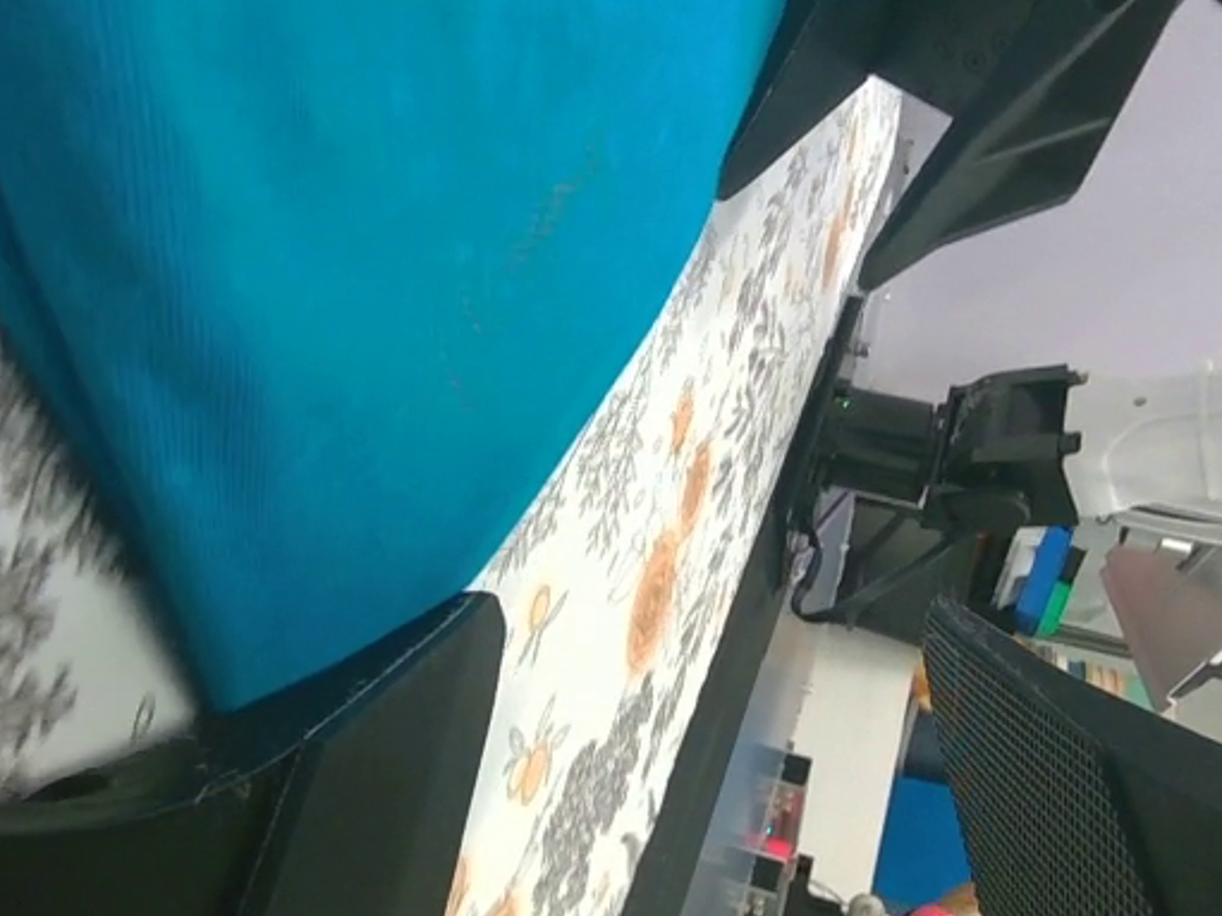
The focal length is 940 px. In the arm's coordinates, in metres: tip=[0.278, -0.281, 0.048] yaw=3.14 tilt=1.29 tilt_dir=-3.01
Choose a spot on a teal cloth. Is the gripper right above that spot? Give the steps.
Teal cloth: pixel (338, 197)
Where the gripper would land: (496, 564)
Gap right in the image ~ -0.014 m
Gap up in the image ~ 0.071 m
Image right, in the arm's axes = (cos(yaw), sin(yaw)) = (cos(3.14), sin(3.14)) = (-1.000, 0.002)
Image up, in the arm's axes = (-sin(yaw), cos(yaw)) = (-0.002, -1.000)
Move = gap right * image right + gap up * image up = -0.014 * (-1.000, 0.002) + 0.071 * (-0.002, -1.000) = (0.014, -0.071) m
New position = tip + move = (0.278, -0.281) + (0.014, -0.071) = (0.292, -0.352) m
Distance to move = sqrt(0.014**2 + (-0.071)**2) = 0.072 m
Lined up (within 0.02 m)? 0.072 >= 0.02, so no
